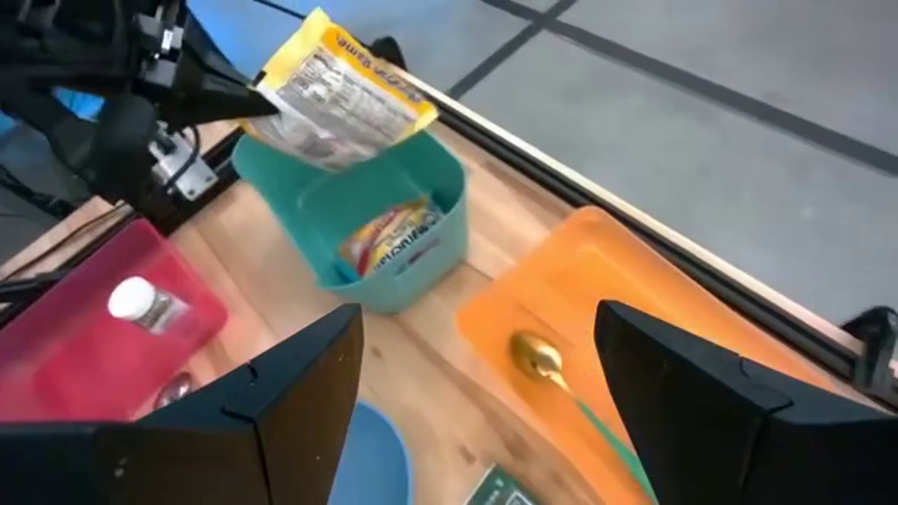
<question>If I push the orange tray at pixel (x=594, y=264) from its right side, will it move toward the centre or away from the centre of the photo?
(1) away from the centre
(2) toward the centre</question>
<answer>(2)</answer>
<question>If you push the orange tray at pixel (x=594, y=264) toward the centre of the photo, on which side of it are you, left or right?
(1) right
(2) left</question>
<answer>(1)</answer>
